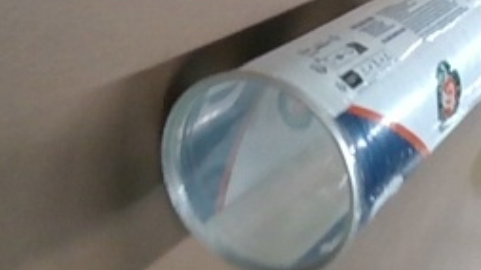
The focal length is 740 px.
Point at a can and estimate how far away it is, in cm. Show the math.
Location: (242, 128)
Edges: (276, 49), (403, 177)
Size in the image = sqrt((403 - 276)**2 + (177 - 49)**2) = 180 px
True size ~ 6.6 cm
Depth = focal length * true size / size in the image = 740 * 6.6 / 180 = 27.1 cm
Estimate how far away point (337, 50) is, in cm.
26.8
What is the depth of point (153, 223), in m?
0.27
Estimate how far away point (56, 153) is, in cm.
21.2
